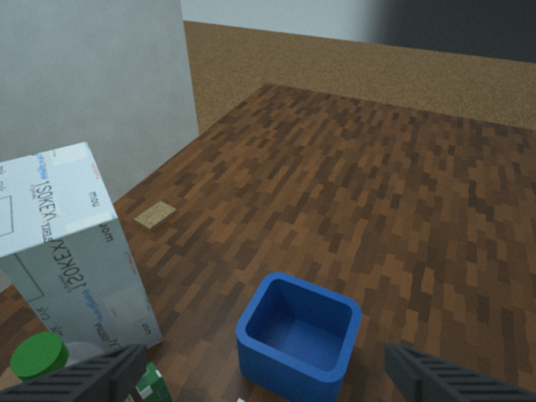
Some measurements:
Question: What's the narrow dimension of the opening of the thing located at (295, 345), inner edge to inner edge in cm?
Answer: 7 cm.

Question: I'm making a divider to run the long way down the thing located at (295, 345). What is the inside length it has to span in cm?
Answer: 9 cm.

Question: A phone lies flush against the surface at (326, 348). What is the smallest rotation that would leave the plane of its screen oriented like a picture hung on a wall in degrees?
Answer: 90°.

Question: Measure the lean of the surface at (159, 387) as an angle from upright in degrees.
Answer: 0°.

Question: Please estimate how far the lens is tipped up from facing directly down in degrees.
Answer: 50°.

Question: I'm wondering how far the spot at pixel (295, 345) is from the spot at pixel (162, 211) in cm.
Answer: 30 cm.

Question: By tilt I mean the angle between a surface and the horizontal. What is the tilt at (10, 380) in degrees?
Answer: 0°.

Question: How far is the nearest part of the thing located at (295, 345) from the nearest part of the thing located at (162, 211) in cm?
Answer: 22 cm.

